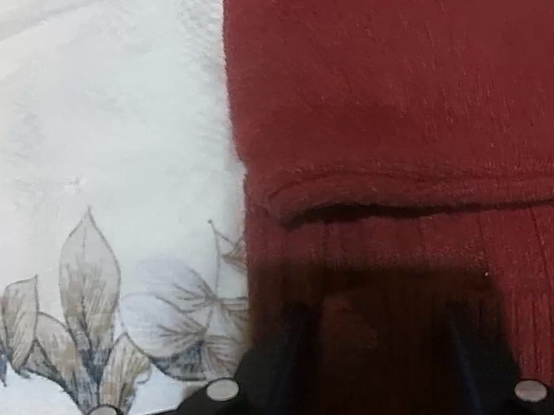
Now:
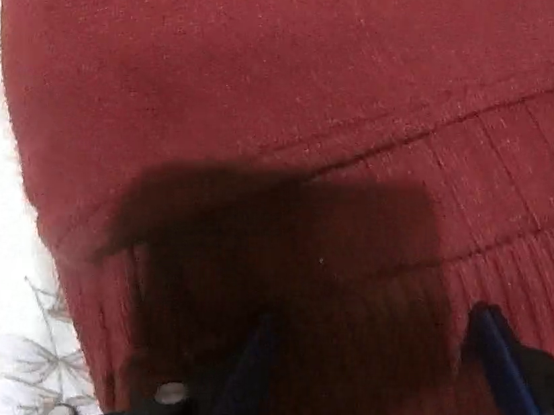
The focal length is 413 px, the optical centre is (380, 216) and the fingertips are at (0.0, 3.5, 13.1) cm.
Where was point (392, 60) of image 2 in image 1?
out of view
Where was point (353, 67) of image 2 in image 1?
[534, 129]
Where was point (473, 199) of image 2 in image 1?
out of view
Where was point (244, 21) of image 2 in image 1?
[449, 70]
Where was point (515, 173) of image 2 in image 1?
out of view
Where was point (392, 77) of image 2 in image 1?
out of view
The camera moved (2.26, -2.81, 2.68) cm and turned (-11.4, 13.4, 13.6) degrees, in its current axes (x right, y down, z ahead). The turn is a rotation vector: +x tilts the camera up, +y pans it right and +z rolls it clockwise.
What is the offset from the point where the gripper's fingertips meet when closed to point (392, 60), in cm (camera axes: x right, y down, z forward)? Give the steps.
Same point in image 1: out of view, so can't triangulate
Depth by eye ≈ 14.4 cm
Right of the camera ≈ 0.4 cm
Down from the camera ≈ -5.8 cm
From the fingertips = (right, down, depth) − fingertips = (0.4, -5.8, 14.4) − (0.0, 3.5, 13.1) = (0.4, -9.3, 1.3) cm
Between the fingers? no
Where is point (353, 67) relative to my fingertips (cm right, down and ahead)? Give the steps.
Same point in image 1: (534, 129)
Lens distortion: too large to triangulate
Depth by eye ≈ 14.0 cm
Right of the camera ≈ -1.0 cm
Down from the camera ≈ -5.3 cm
From the fingertips = (right, down, depth) − fingertips = (-1.0, -5.3, 14.0) − (0.0, 3.5, 13.1) = (-1.0, -8.8, 0.9) cm
Between the fingers? no
